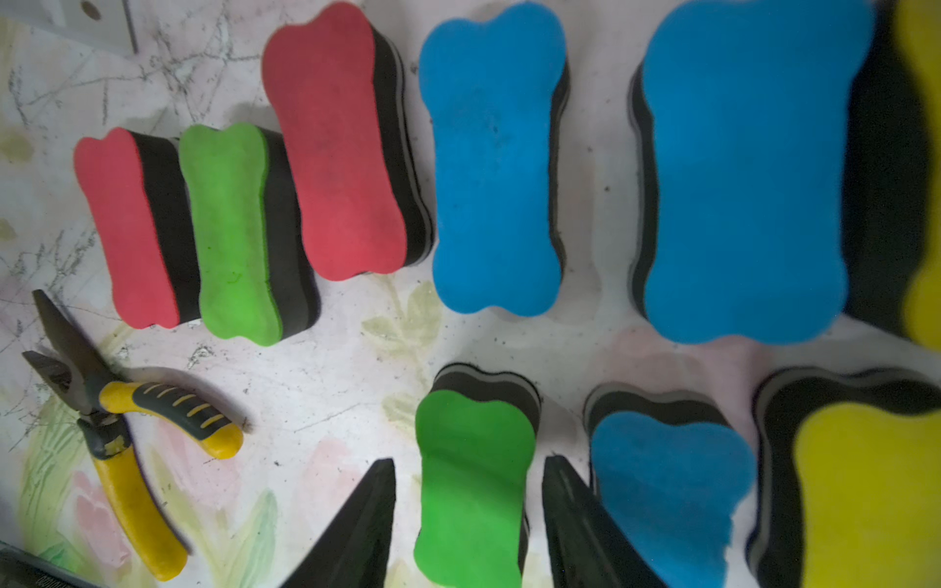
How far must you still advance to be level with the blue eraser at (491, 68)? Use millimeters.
33 millimeters

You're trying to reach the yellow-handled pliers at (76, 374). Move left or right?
left

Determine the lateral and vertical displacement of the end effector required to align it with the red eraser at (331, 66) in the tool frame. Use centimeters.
3.9 centimeters left / 9.9 centimeters up

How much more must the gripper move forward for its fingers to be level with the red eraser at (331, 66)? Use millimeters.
47 millimeters

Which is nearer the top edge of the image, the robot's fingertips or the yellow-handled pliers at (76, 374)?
the yellow-handled pliers at (76, 374)

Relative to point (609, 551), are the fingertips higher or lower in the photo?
higher

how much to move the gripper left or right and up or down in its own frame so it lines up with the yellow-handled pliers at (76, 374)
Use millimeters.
205 millimeters left / 27 millimeters down

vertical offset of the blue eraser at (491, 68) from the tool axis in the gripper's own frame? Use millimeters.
97 millimeters up

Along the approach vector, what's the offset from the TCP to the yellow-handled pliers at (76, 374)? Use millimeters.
71 millimeters

